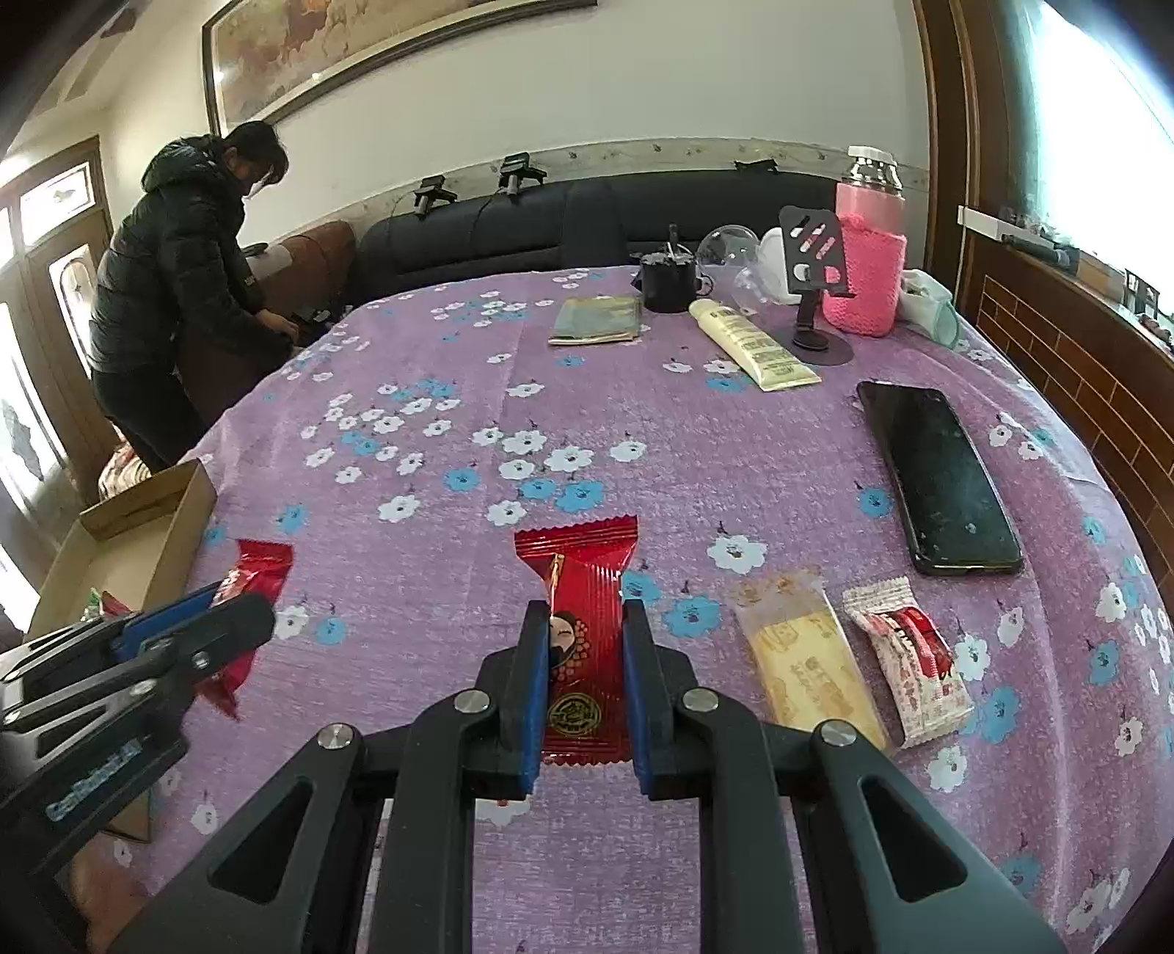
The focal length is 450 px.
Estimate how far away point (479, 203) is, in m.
1.257
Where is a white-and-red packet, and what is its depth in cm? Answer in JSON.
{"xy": [910, 661], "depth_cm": 12.6}
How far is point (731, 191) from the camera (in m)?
1.113
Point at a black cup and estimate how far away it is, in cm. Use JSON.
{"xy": [668, 283], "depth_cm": 41.3}
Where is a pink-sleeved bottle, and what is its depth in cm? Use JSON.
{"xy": [866, 279], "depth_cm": 31.0}
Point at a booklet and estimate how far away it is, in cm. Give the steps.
Position in the image: (599, 320)
Endpoints: (554, 323), (640, 317)
Size in the image = sqrt((640 - 554)^2 + (323 - 317)^2) = 86 px
Physical size ≈ 8.4 cm
Distance = focal length * physical size / size in the image = 450 * 8.4 / 86 = 44.0 cm
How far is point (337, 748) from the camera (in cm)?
6.1
